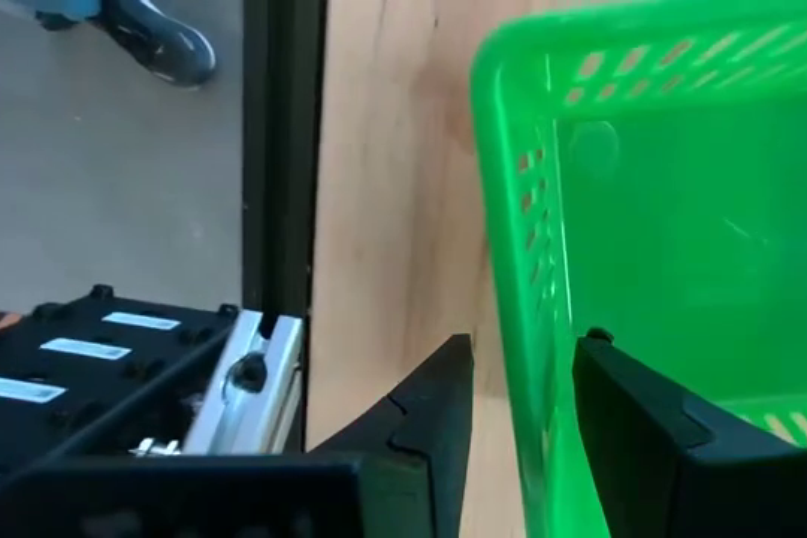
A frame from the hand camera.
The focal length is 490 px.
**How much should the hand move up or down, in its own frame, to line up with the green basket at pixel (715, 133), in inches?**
Up by 1.8in

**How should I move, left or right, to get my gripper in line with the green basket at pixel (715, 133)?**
Right

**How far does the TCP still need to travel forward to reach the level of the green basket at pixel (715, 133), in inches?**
1.4in

